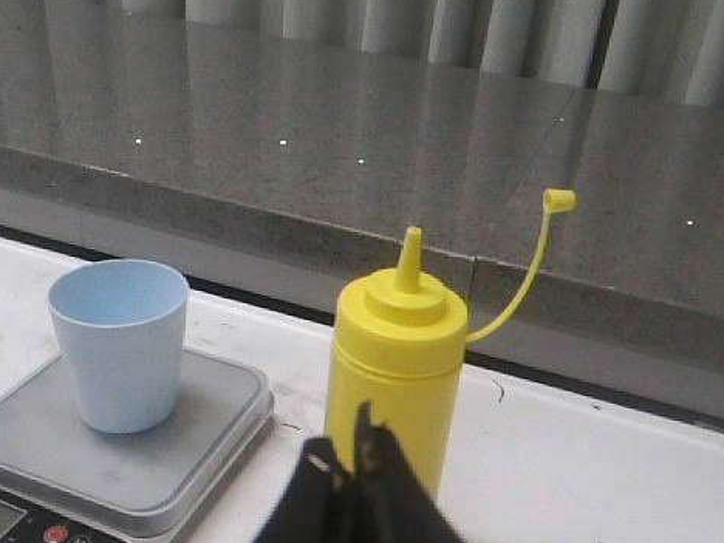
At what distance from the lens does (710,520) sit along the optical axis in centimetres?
48.3

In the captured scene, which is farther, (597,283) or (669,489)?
(597,283)

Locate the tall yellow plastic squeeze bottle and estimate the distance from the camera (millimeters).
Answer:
(399, 379), 352 millimeters

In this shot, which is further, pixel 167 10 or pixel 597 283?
pixel 167 10

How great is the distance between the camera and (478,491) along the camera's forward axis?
0.485 meters

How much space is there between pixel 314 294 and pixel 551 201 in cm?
27.6

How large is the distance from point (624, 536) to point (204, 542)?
0.248 metres

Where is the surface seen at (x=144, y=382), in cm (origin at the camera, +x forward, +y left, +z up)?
(42.0, 12.1, -6.2)

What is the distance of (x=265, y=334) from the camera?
0.619m

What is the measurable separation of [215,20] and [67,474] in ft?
3.235

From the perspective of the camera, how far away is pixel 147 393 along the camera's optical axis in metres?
0.427

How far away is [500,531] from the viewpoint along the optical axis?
45.6 cm

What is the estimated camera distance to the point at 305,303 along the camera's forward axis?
0.640 m

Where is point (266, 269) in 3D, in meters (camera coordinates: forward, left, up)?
(0.638, 0.080, 0.001)

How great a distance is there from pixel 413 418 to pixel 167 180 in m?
0.365

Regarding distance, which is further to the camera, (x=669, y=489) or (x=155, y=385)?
(x=669, y=489)

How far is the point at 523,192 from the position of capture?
27.37 inches

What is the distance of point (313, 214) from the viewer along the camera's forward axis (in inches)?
23.92
